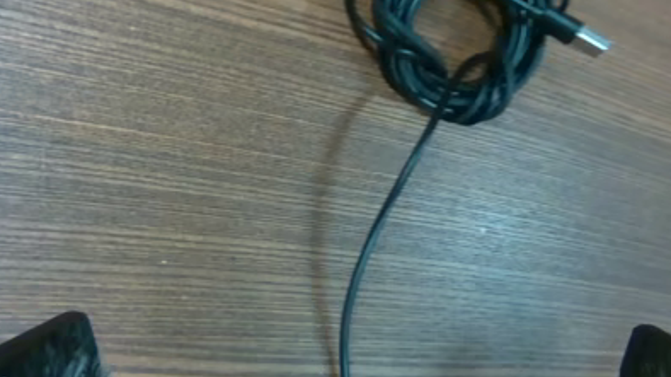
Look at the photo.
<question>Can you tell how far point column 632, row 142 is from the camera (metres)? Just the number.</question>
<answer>0.288</answer>
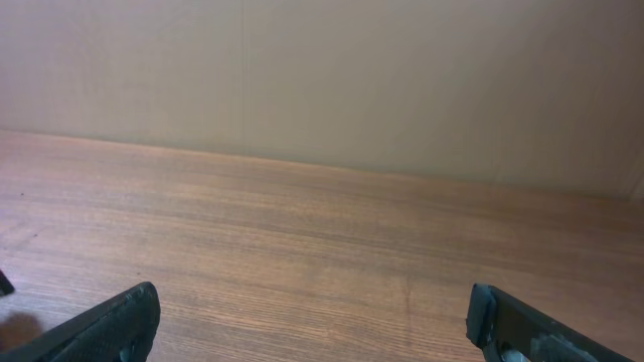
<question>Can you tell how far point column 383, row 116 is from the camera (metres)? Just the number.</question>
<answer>0.596</answer>
